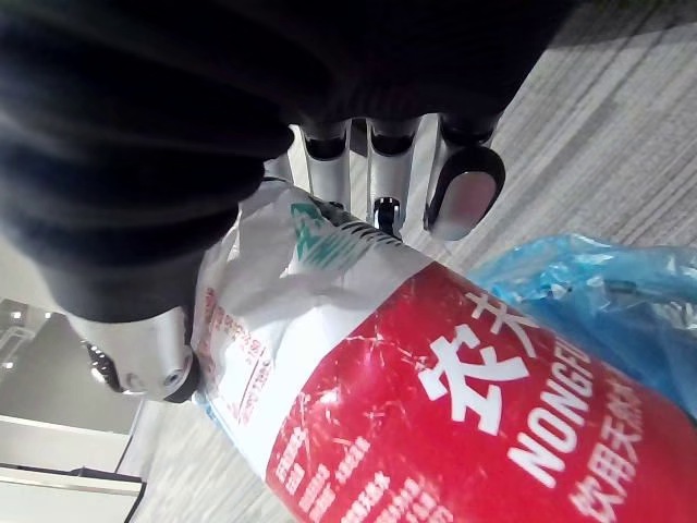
### Can you tell how far the spot at pixel (317, 495) is from the camera? Answer in cm. Reply in plain English.
Close to 6.7 centimeters.

### what is distance of the spot at pixel (359, 478) to the camera
Answer in cm. Reply in plain English.
Looks like 6.3 centimeters.

### Are the camera and the spot at pixel (293, 451) separated by more than 4 centimeters?
yes

